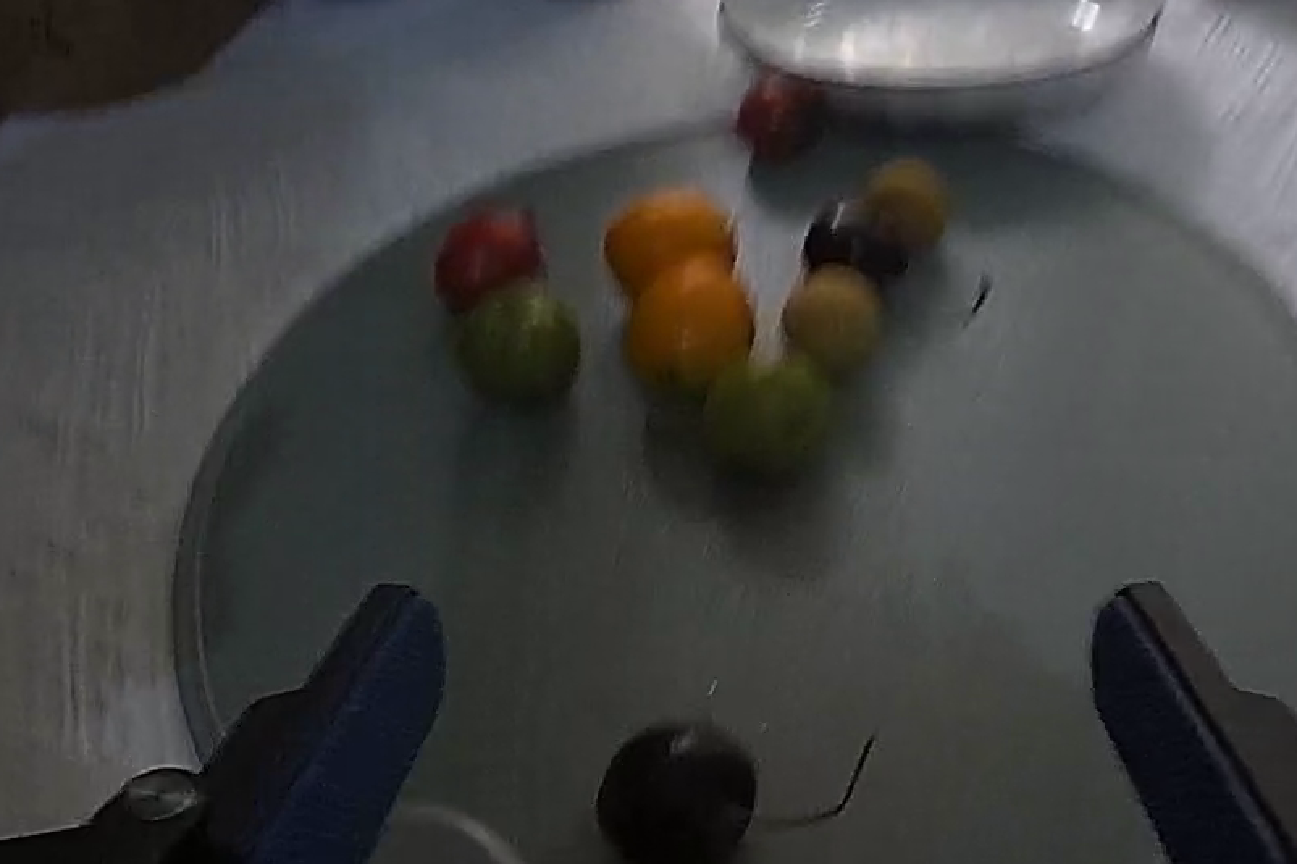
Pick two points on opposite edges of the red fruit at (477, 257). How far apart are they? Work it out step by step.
Physical span ≈ 3.3 cm
Edges: (434, 279), (536, 230)
Span in the image = √((536 - 434)² + (279 - 230)²) = 113 px
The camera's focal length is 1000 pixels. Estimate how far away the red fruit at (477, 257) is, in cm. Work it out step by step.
Depth = focal length × physical span / span in the image = 1000 × 3.3 / 113 = 29.2 cm
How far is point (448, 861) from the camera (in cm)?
15.5
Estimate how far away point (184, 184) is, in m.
0.387
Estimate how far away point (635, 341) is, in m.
0.249
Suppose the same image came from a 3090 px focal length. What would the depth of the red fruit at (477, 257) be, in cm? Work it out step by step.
Depth = focal length × physical span / span in the image = 3090 × 3.3 / 113 = 90.2 cm
